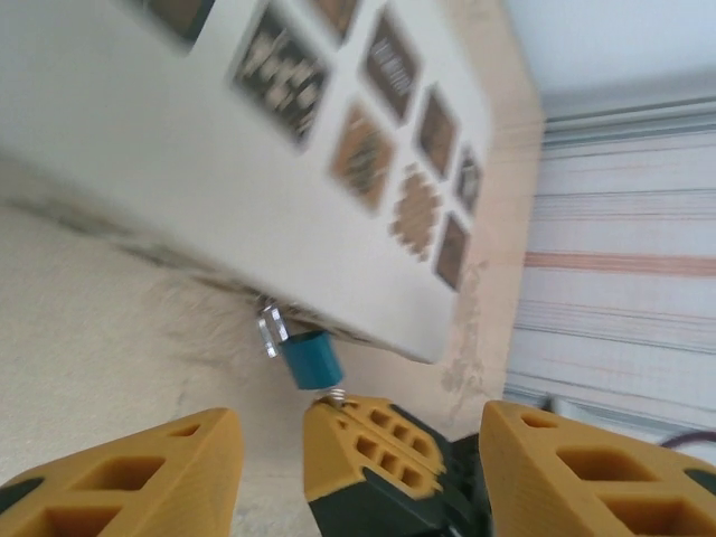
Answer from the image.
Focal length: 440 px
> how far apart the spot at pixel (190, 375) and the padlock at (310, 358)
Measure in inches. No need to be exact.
3 in.
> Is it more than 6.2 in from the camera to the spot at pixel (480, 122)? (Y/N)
Y.
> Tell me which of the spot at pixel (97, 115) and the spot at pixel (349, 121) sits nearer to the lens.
The spot at pixel (97, 115).
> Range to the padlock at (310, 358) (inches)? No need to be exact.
8 in.
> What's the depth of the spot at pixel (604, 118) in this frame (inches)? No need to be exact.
29 in.
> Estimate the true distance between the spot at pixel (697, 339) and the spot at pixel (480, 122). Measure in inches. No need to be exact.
21 in.
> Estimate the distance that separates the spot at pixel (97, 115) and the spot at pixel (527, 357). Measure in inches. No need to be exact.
28 in.
